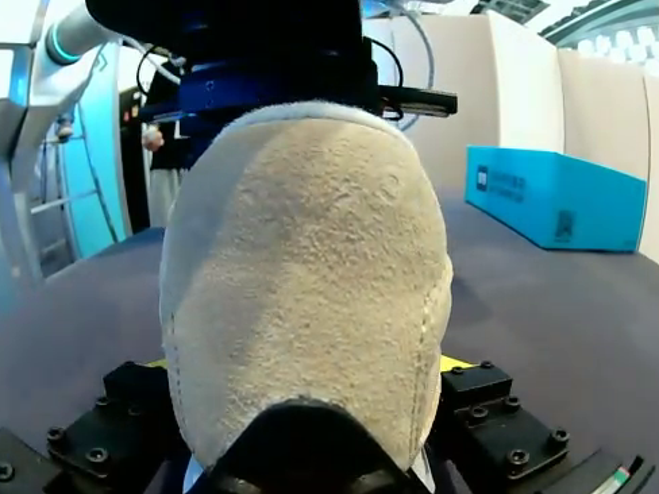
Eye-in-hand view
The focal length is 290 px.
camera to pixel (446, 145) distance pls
1618 mm

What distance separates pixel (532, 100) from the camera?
1314 mm

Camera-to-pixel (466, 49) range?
1303 mm

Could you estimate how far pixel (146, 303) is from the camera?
206 mm

